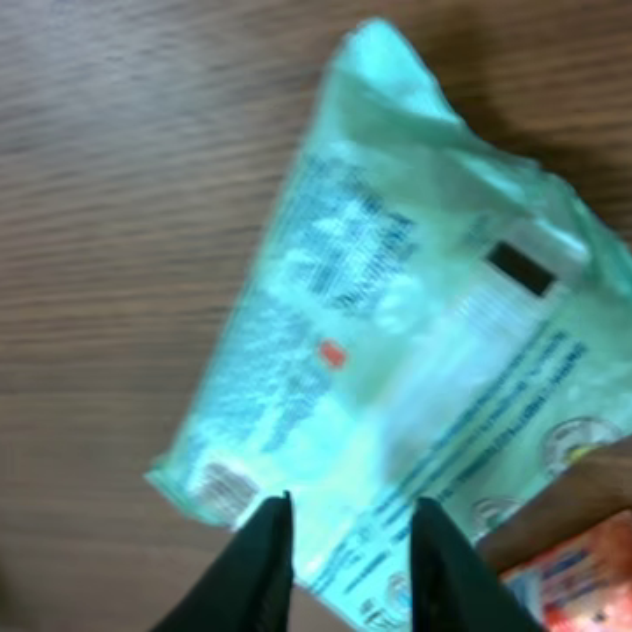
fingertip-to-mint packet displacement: 0.7 inches to the right, then 1.2 inches up, then 0.3 inches forward.
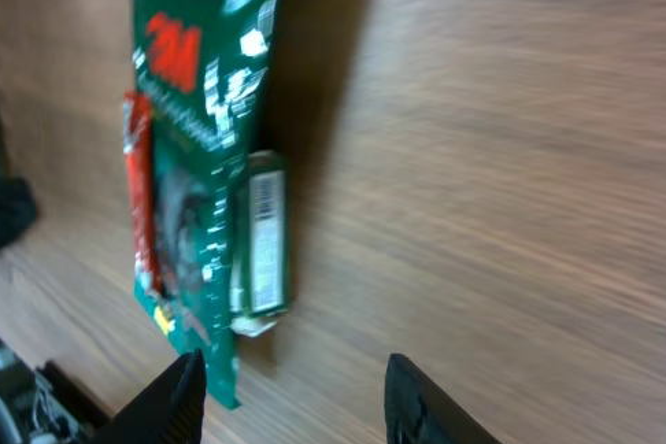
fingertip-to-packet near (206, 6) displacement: 1.6 inches to the left, then 2.9 inches up, then 5.9 inches forward.
